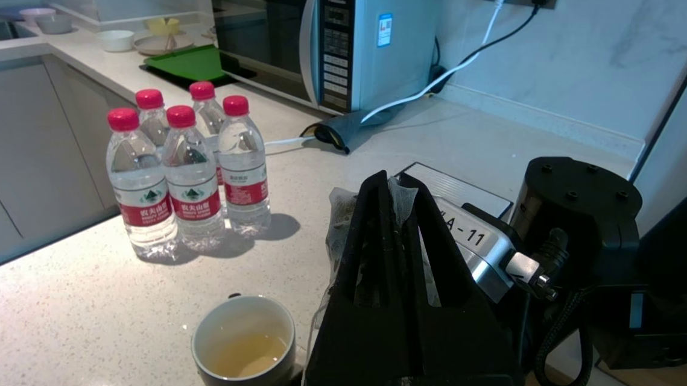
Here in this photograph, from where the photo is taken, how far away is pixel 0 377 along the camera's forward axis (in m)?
0.411

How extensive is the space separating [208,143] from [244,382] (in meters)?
0.320

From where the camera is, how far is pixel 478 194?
45.3 cm

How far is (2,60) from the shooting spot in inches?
51.49

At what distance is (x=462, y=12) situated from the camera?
2.985 ft

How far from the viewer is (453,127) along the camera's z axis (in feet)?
3.037

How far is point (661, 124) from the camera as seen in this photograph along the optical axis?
780mm

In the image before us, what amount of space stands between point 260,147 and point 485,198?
0.300m

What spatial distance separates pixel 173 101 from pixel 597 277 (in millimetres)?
1019

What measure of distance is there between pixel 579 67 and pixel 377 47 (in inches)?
17.02

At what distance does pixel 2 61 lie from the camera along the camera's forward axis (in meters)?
1.311

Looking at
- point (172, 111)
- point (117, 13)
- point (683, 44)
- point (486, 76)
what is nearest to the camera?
point (172, 111)

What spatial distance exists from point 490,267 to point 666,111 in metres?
0.823

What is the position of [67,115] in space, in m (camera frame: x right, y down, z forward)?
(-1.040, -0.292, 1.521)

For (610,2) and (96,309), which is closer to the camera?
(96,309)

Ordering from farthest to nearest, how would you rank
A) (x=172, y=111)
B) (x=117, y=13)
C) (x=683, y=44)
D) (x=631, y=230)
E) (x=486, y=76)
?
(x=117, y=13) > (x=486, y=76) > (x=683, y=44) > (x=172, y=111) > (x=631, y=230)

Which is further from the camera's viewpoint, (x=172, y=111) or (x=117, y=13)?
(x=117, y=13)

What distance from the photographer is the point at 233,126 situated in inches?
20.35

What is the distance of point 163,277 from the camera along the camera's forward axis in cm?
53.2

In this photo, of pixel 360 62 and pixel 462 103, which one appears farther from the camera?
pixel 462 103

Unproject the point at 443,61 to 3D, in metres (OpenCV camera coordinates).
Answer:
(0.250, -0.332, 0.992)

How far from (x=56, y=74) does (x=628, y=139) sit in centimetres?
174.5

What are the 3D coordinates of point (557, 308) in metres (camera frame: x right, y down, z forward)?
(0.129, 0.070, 0.231)
